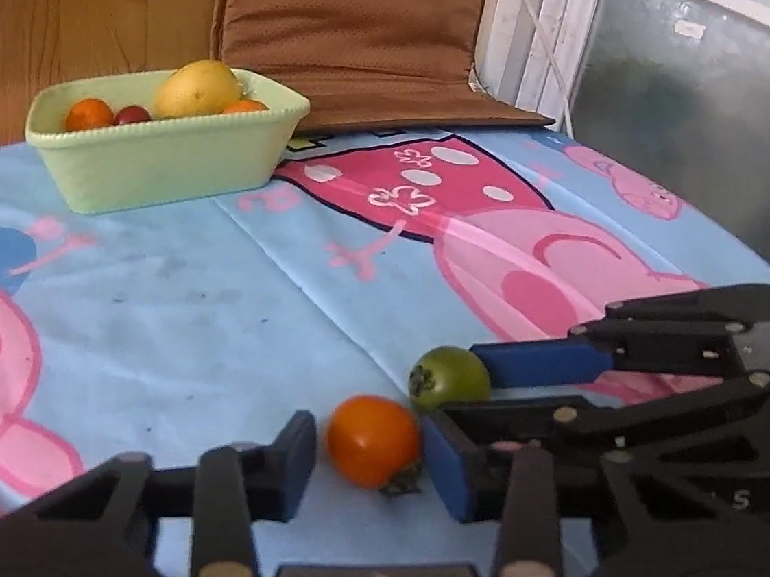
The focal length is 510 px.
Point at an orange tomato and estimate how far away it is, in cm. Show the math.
Pixel: (372, 440)
Edges: (367, 489), (380, 396)
Span in pixels = sqrt((380 - 367)**2 + (489 - 396)**2) = 94 px
True span ~ 2.9 cm
Depth = focal length * true span / span in pixels = 510 * 2.9 / 94 = 15.7 cm
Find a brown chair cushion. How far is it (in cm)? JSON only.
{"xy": [357, 19], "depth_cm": 51.7}
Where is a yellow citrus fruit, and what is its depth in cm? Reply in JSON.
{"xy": [197, 89], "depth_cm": 32.4}
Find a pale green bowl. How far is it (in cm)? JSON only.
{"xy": [172, 163], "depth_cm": 25.7}
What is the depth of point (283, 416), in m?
0.173
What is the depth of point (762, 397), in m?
0.116
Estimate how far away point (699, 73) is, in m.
0.480
